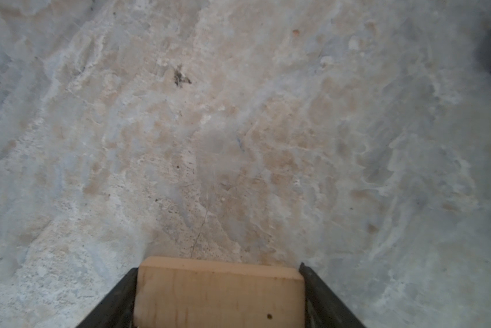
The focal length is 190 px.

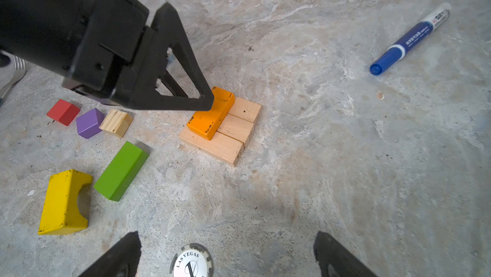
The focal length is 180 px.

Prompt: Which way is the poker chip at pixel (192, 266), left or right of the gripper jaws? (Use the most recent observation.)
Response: left

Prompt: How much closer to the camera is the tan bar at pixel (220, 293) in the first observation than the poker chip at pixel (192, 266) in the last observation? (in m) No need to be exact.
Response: 0.09

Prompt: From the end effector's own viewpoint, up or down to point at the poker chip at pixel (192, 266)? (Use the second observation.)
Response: down

